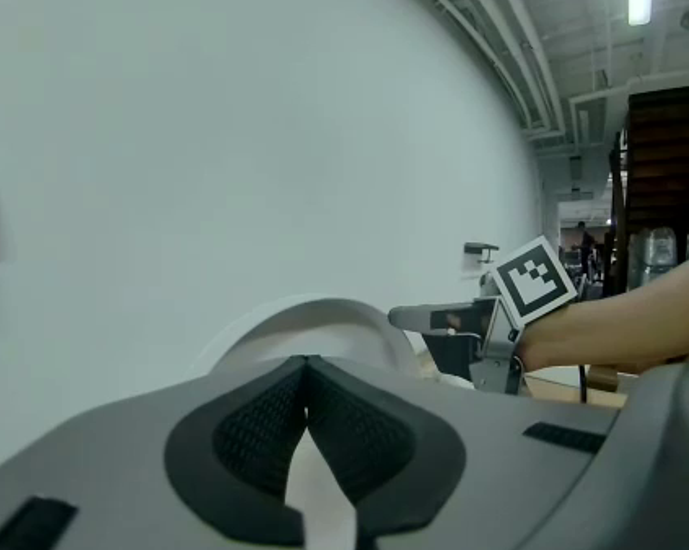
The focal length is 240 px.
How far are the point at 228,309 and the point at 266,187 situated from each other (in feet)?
0.888

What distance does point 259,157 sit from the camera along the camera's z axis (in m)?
0.466

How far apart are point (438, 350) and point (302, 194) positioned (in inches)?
16.97

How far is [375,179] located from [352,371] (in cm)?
69.3

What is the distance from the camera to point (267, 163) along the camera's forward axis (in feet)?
1.577

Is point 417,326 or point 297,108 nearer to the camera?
point 417,326

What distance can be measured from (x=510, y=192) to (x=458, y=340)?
2074mm

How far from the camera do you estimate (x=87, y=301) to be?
0.288m

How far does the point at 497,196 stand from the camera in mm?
1535

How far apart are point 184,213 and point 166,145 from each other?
137mm

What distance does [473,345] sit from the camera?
0.841ft

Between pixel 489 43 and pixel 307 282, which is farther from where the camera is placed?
pixel 489 43

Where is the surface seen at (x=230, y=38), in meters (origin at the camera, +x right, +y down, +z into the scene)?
(-0.240, -0.534, 0.365)

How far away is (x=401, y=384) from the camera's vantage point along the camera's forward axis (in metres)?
0.084

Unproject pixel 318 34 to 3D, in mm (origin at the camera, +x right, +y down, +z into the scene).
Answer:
(-47, -689, 515)

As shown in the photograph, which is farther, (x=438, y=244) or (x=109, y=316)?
(x=438, y=244)

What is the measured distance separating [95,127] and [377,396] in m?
0.545

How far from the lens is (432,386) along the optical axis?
8.2 centimetres

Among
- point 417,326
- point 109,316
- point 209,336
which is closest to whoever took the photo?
point 417,326

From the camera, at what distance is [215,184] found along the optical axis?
0.415 meters

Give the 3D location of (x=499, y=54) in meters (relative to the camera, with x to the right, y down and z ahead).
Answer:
(1.308, -1.640, 1.367)

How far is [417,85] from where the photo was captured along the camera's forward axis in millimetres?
846

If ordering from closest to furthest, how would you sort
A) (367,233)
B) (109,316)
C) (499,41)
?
(109,316)
(367,233)
(499,41)
